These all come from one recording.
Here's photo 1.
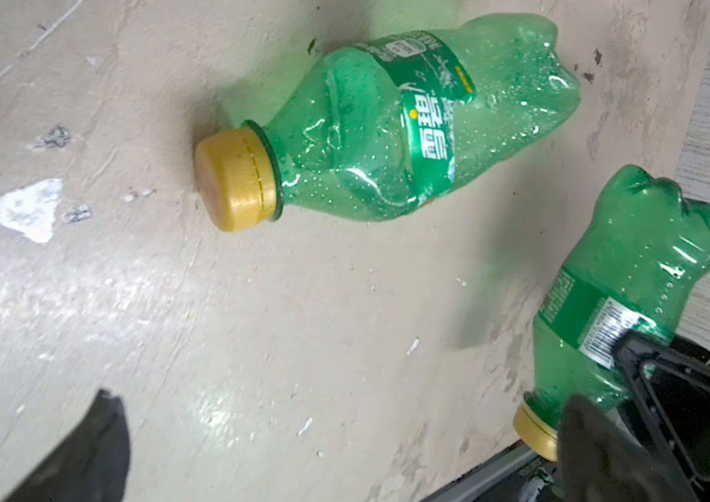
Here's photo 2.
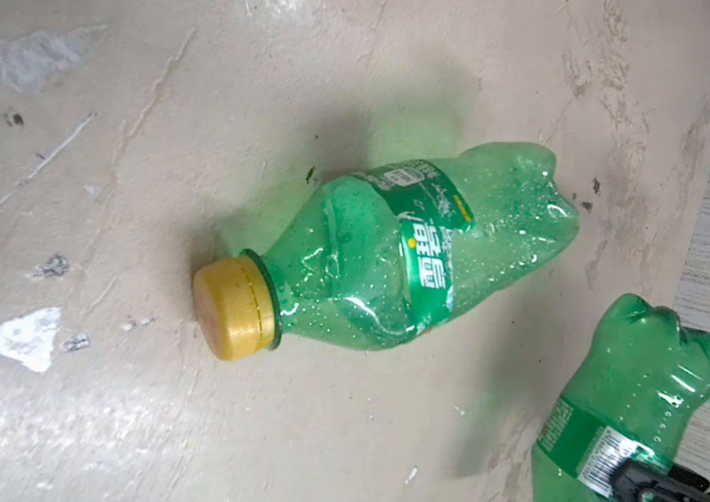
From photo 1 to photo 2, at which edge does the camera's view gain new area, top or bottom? top
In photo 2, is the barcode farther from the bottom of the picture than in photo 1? no
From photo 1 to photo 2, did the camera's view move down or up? up
